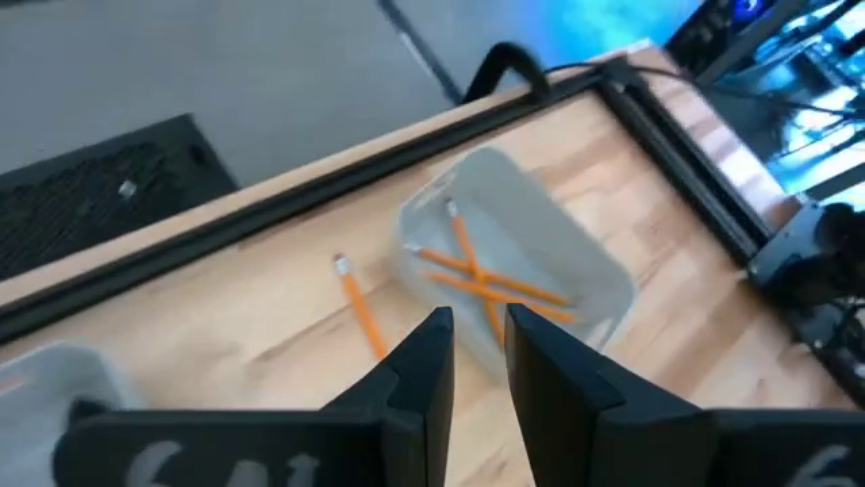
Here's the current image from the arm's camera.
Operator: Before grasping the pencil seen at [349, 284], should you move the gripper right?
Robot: No
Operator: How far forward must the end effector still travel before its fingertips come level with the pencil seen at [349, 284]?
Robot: About 0.258 m
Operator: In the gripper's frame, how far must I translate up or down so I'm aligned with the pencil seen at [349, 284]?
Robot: Down: 0.108 m
